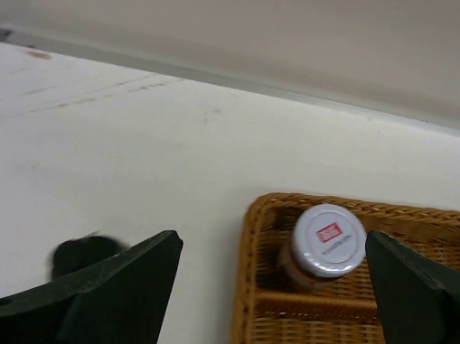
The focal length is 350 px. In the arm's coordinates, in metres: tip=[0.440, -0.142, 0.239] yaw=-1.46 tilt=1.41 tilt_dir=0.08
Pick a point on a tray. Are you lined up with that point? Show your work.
Tray: at (237, 339)
Spot straight below the gripper: (239, 318)
Error right in the picture ≈ 0.000 m
Error up in the picture ≈ -0.017 m
Picture right, in the arm's axes = (cos(yaw), sin(yaw)) = (cos(-1.46), sin(-1.46)) = (0.111, -0.994)
Picture up, in the arm's axes = (-sin(yaw), cos(yaw)) = (0.994, 0.111)
Move = error right · picture right + error up · picture up = 0.000 · (0.111, -0.994) + (-0.017) · (0.994, 0.111) = (-0.017, -0.002) m
Goal = tip + move = (0.440, -0.142) + (-0.017, -0.002) = (0.423, -0.144) m
Length of the move = √((-0.017)² + (-0.002)²) = 0.017 m
Lined up (within 0.02 m)? 0.017 < 0.02, so yes
